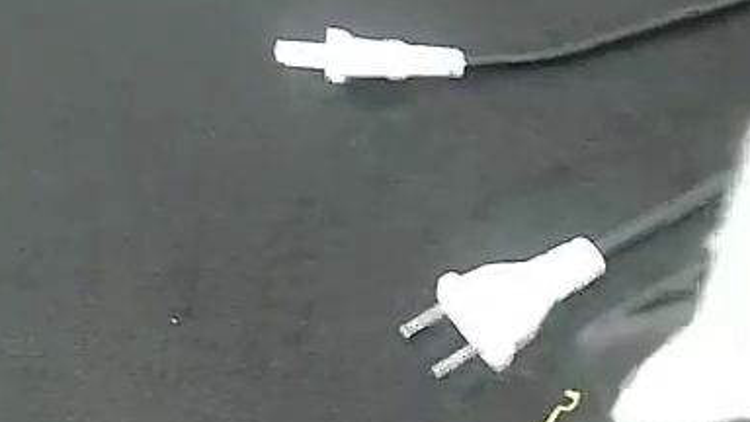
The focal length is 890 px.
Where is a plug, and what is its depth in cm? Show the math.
Position in the image: (497, 303)
Endpoints: (475, 269), (535, 332)
Size in the image = sqrt((535 - 475)**2 + (332 - 269)**2) = 87 px
True size ~ 2.2 cm
Depth = focal length * true size / size in the image = 890 * 2.2 / 87 = 22.5 cm
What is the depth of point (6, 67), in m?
0.32
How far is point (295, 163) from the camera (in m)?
0.27
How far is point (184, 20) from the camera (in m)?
0.31
